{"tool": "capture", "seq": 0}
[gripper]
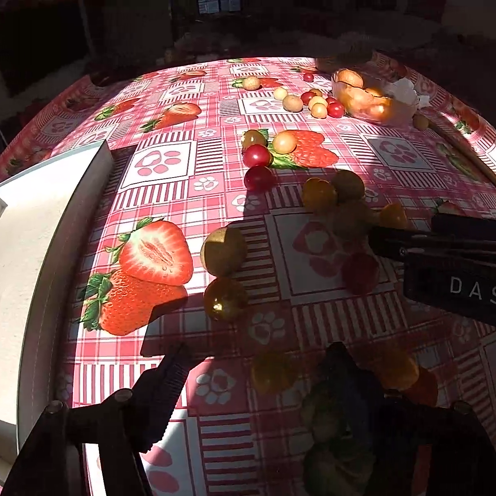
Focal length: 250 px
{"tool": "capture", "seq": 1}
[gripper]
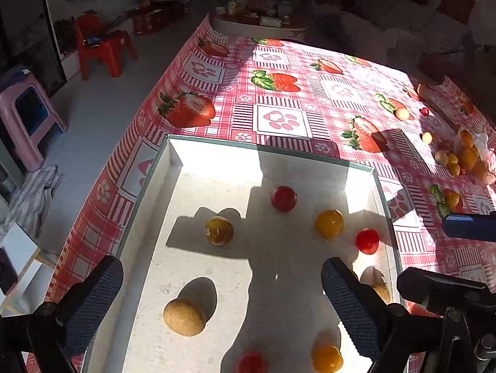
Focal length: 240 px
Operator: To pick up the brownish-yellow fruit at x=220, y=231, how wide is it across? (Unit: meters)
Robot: About 0.021m
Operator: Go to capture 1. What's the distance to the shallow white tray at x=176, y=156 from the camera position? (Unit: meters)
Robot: About 0.229m
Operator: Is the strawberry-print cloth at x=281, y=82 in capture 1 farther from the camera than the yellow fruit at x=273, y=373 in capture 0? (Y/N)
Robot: Y
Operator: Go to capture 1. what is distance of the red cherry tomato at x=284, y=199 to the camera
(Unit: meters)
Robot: About 0.194m
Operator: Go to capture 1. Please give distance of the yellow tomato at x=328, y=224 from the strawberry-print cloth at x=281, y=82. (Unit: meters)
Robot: About 0.284m
